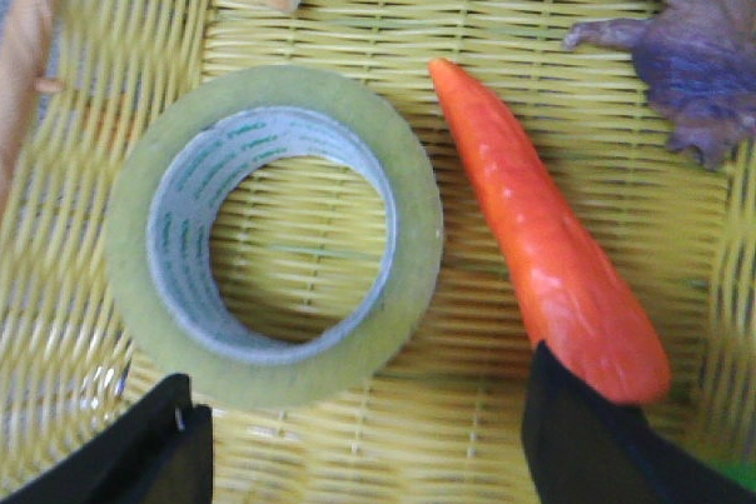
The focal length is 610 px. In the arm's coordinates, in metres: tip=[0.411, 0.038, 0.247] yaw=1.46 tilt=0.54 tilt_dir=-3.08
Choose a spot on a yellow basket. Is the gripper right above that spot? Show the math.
Yellow basket: pixel (401, 467)
Spot straight below the gripper: (397, 381)
Error right in the image ≈ -0.001 m
Error up in the image ≈ -0.031 m
Image right, in the arm's axes = (cos(yaw), sin(yaw)) = (cos(1.46), sin(1.46)) = (0.111, 0.994)
Image up, in the arm's axes = (-sin(yaw), cos(yaw)) = (-0.994, 0.111)
Move = error right * image right + error up * image up = -0.001 * (0.111, 0.994) + (-0.031) * (-0.994, 0.111) = (0.031, -0.004) m
New position = tip + move = (0.411, 0.038) + (0.031, -0.004) = (0.442, 0.034) m
Distance to move = sqrt(0.031^2 + (-0.004)^2) = 0.031 m
Lined up (within 0.02 m)? 0.031 >= 0.02, so no
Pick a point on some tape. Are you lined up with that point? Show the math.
Tape: pixel (253, 116)
Spot straight below the gripper: (397, 381)
Error right in the image ≈ -0.043 m
Error up in the image ≈ 0.089 m
Image right, in the arm's axes = (cos(yaw), sin(yaw)) = (cos(1.46), sin(1.46)) = (0.111, 0.994)
Image up, in the arm's axes = (-sin(yaw), cos(yaw)) = (-0.994, 0.111)
Move = error right * image right + error up * image up = -0.043 * (0.111, 0.994) + 0.089 * (-0.994, 0.111) = (-0.093, -0.033) m
New position = tip + move = (0.411, 0.038) + (-0.093, -0.033) = (0.318, 0.005) m
Distance to move = sqrt((-0.093)^2 + (-0.033)^2) = 0.099 m
Lined up (within 0.02 m)? 0.099 >= 0.02, so no
